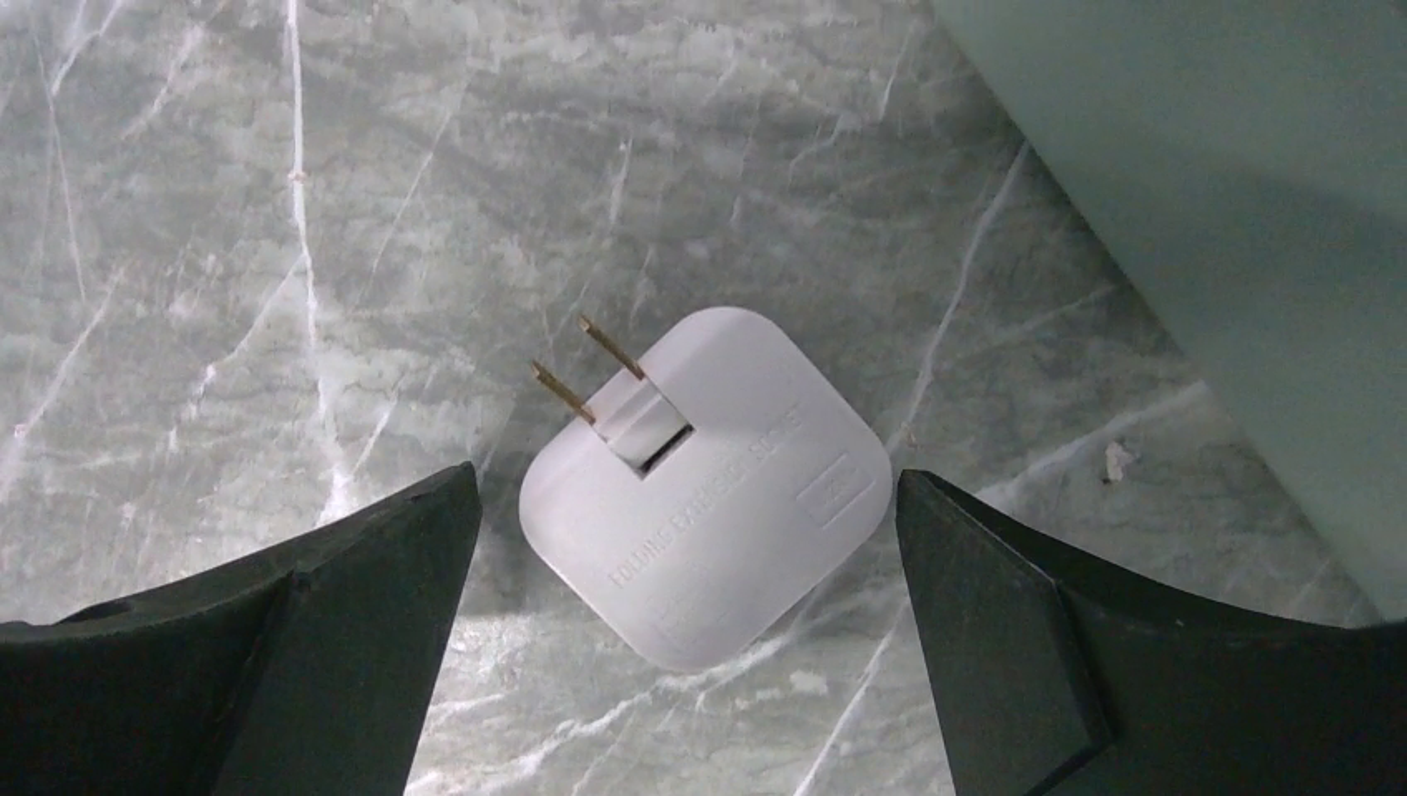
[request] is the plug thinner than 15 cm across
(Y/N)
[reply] Y
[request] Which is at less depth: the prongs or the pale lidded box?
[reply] The pale lidded box is closer to the camera.
